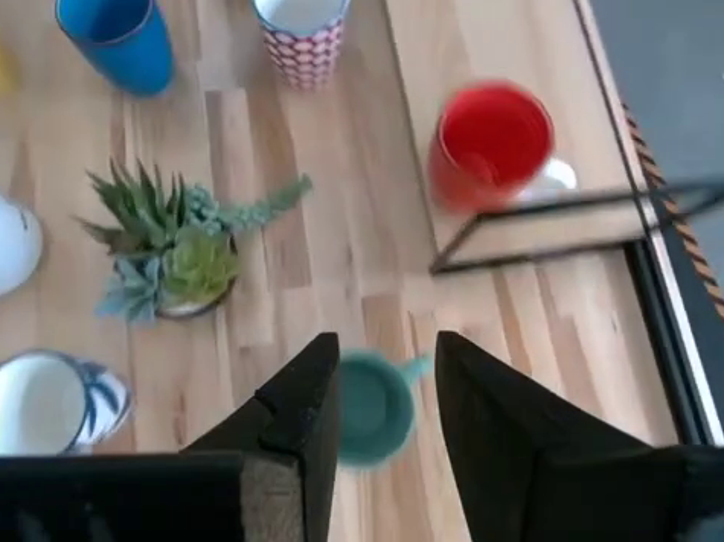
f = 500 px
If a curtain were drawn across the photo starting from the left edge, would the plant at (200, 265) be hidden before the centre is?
yes
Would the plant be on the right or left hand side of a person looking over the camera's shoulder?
left
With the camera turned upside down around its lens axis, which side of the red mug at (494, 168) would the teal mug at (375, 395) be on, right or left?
right
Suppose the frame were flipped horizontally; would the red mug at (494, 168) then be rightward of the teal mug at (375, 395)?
no
